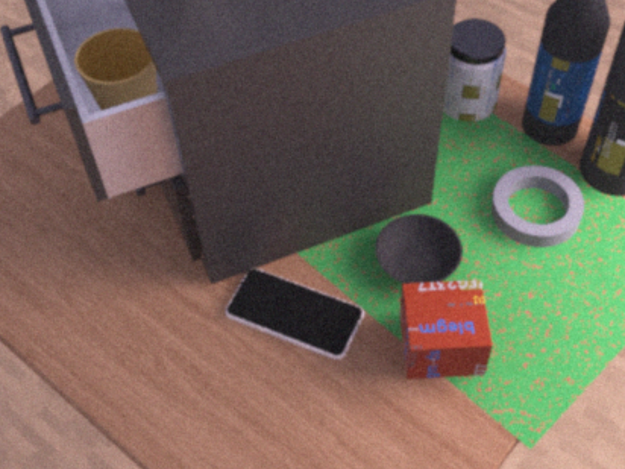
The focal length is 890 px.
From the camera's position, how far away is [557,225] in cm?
107.9

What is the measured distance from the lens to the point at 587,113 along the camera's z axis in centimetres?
243.2

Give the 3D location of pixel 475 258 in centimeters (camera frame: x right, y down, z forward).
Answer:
(19.8, 2.9, 108.4)

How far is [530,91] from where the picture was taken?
1.15 m

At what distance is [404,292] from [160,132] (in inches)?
12.36

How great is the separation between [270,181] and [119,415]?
304mm

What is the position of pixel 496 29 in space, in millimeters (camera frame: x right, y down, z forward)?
(238, -264, 1146)

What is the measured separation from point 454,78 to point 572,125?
0.17 metres

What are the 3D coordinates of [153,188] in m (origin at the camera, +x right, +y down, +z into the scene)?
(-0.206, -0.059, 1.164)

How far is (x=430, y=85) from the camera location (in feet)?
3.13

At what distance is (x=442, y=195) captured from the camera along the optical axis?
1.14 meters

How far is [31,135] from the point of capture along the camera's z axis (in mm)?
1226

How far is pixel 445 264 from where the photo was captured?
1.07 meters

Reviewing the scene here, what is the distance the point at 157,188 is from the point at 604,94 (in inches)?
22.37

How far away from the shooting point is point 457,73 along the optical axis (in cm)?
114.6

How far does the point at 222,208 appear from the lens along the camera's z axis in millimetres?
972
